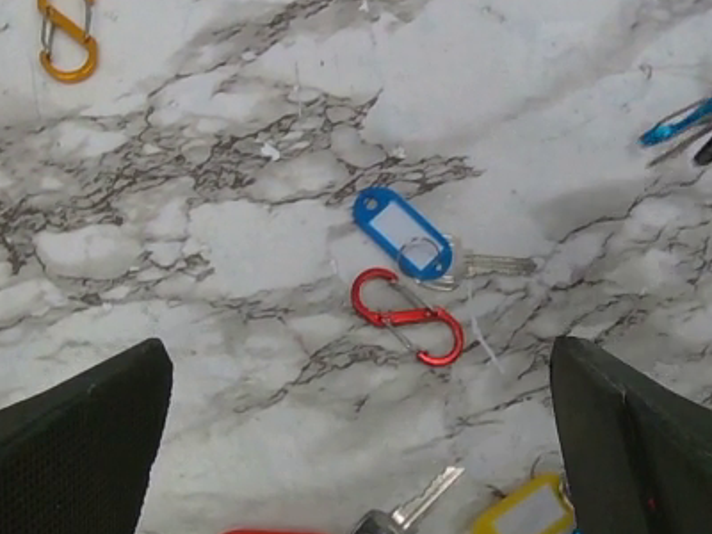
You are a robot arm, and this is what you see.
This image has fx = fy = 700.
Looking at this photo, what's the depth of the surface at x=675, y=93?
a. 16.9 cm
b. 32.8 cm
b
Do you think the surface at x=0, y=486 or the surface at x=458, y=266 is closer to the camera?
a. the surface at x=0, y=486
b. the surface at x=458, y=266
a
What is the distance between the camera and the surface at x=237, y=100?
a. 20.5 cm
b. 30.6 cm
b
